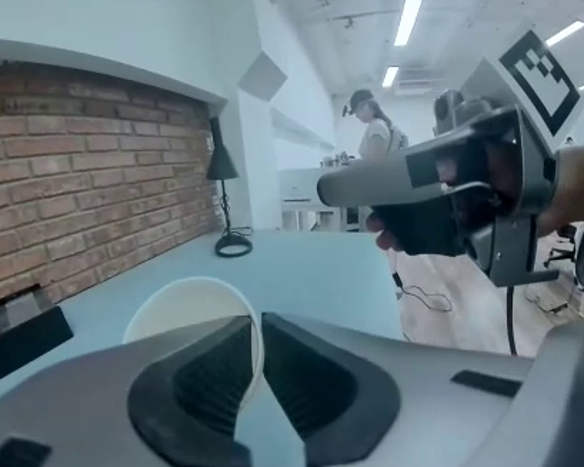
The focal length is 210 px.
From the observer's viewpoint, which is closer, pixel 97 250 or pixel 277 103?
pixel 97 250

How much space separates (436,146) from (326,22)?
136.63 inches

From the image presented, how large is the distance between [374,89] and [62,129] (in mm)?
6073

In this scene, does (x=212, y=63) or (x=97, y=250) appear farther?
(x=212, y=63)

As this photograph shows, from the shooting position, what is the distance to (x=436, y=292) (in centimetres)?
164.5

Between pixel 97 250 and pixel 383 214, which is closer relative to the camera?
pixel 383 214

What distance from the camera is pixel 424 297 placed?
63.26 inches

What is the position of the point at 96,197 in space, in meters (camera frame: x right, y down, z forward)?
(-0.594, -0.098, 0.491)

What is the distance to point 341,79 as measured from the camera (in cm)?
428.6

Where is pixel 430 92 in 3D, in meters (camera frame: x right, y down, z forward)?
(3.576, -3.336, 4.366)

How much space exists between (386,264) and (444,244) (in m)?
0.501

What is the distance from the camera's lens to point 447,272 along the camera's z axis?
1.892m

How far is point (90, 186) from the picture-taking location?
0.468 m

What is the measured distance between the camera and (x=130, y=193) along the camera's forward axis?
0.612 metres

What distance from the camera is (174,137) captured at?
784 mm

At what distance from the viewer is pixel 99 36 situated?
29.3 cm

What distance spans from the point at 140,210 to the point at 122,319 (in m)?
0.425

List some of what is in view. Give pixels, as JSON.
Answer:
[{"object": "cup", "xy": [179, 309]}]
